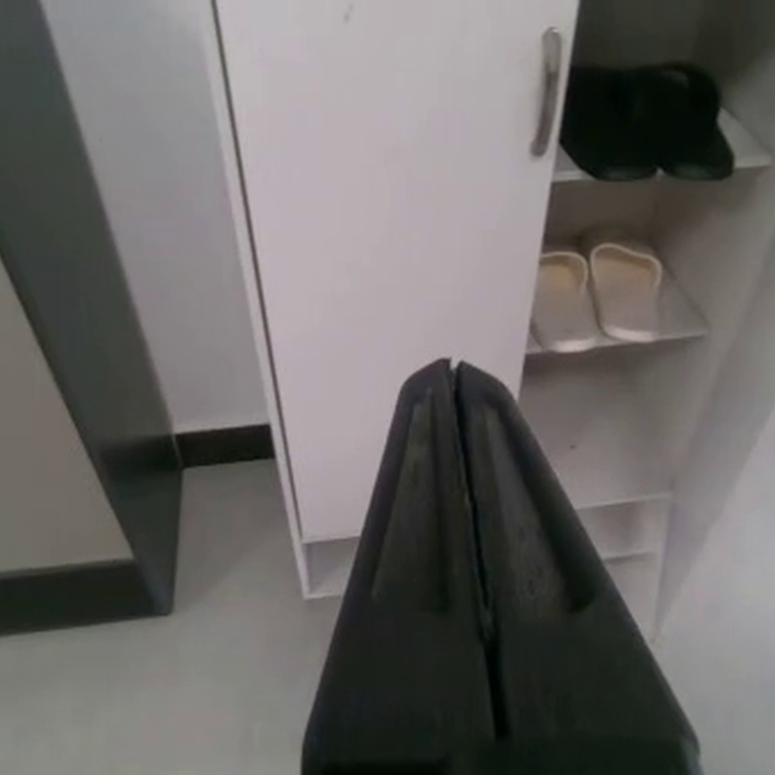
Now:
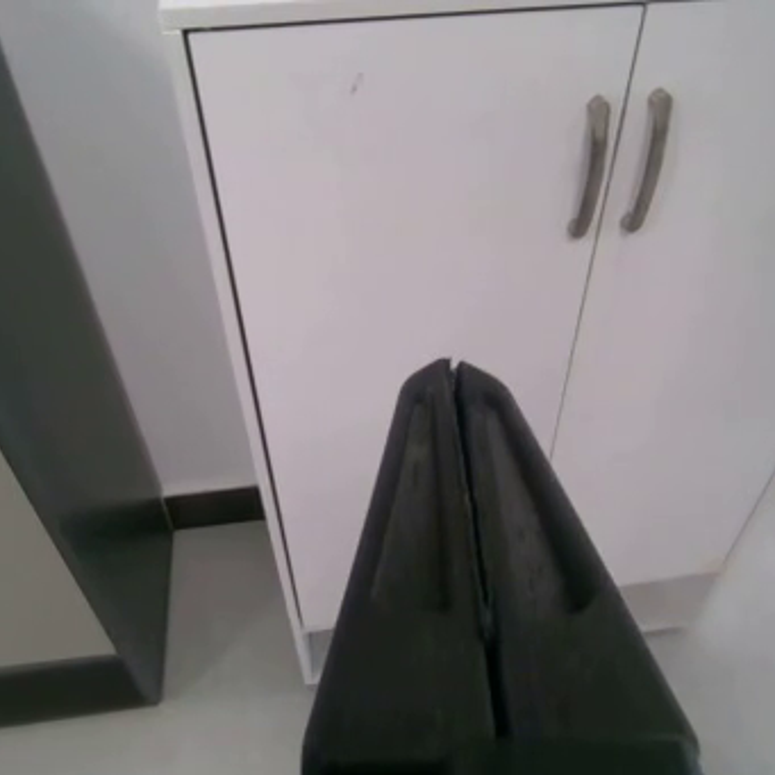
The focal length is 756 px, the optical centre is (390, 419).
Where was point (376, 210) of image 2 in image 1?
[364, 128]
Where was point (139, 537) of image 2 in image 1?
[153, 472]
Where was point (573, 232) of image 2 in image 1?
[535, 152]
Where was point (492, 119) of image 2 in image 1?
[461, 48]
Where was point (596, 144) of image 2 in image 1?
[549, 74]
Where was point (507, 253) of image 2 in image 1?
[478, 171]
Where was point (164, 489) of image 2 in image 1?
[176, 427]
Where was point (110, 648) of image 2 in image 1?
[128, 553]
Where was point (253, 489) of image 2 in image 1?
[263, 427]
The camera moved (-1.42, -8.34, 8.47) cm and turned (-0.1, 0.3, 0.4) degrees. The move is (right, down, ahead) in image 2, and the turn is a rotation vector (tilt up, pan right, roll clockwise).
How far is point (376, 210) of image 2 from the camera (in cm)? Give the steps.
Same point in image 1: (364, 128)
Lens distortion: small
Corrected for the turn = (364, 128) rotated by (0.1, -0.3, -0.4) degrees = (358, 127)
Shift in y = 127 - 210 = -83 px
Pixels from centre = 127 - 419 = -292 px
Depth = (focal length · move down - pixels from centre · move ahead) / shift = (756 · (-8.34) - (-292) · 8.47) / (-83) = (-6305.04 - (-2473.24)) / (-83) = -3831.8 / (-83) = 46.2 cm
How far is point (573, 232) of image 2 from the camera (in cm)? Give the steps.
Same point in image 1: (535, 152)
Lens distortion: small
Corrected for the turn = (535, 152) rotated by (0.1, -0.3, -0.4) degrees = (529, 150)
Shift in y = 150 - 232 = -82 px
Pixels from centre = 150 - 419 = -269 px
Depth = (focal length · move down - pixels from centre · move ahead) / shift = (756 · (-8.34) - (-269) · 8.47) / (-82) = (-6305.04 - (-2278.43)) / (-82) = -4026.61 / (-82) = 49.1 cm
